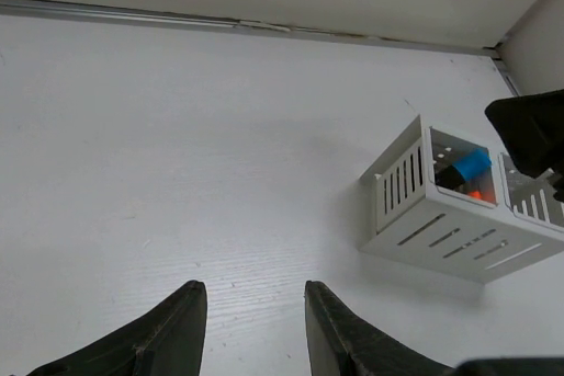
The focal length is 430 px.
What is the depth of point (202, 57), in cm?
56.0
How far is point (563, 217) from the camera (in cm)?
45.2
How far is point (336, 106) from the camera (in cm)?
60.2
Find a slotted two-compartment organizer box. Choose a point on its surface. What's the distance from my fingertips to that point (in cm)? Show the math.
Where the fingertips would meet: at (253, 288), depth: about 14.9 cm
Slotted two-compartment organizer box: at (481, 230), depth: about 44.0 cm
Forward = object depth - fingertip depth = 44.0 - 14.9 = 29.1 cm
Right of the fingertips: about 22.2 cm
Down from the fingertips: about -2.8 cm
Straight-line distance = sqrt(forward^2 + right^2 + down^2) = sqrt(29.1^2 + 22.2^2 + (-2.8)^2) = 36.7 cm
